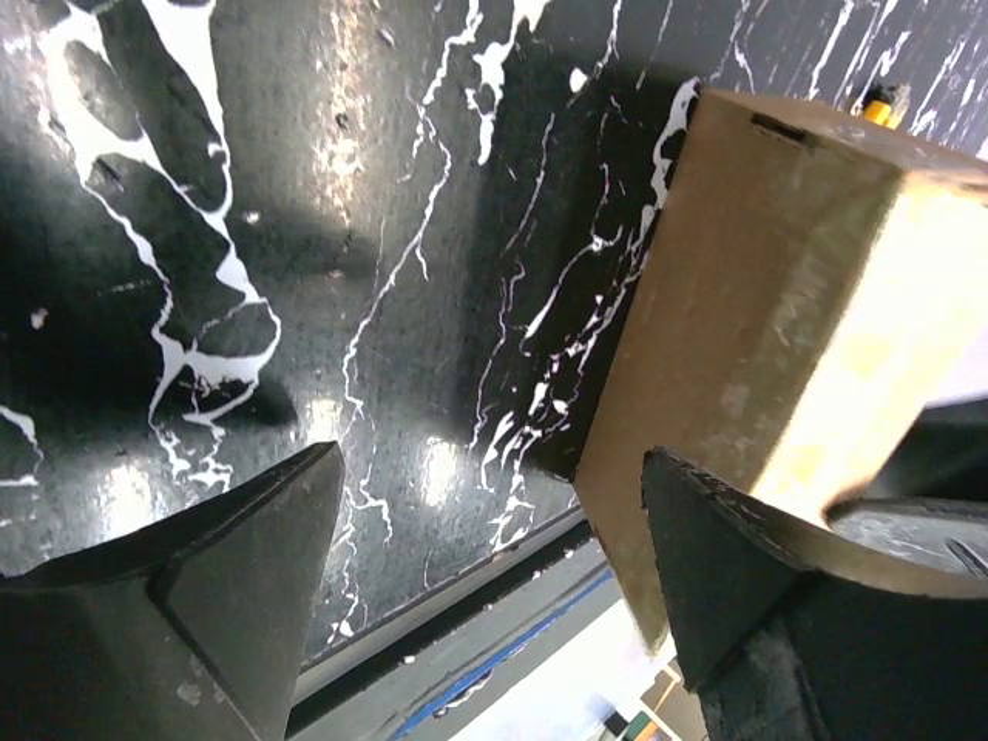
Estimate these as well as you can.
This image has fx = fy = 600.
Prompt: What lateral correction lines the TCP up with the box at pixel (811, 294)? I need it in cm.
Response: right: 8.0 centimetres

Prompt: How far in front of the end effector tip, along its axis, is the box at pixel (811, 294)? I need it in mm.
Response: approximately 30 millimetres

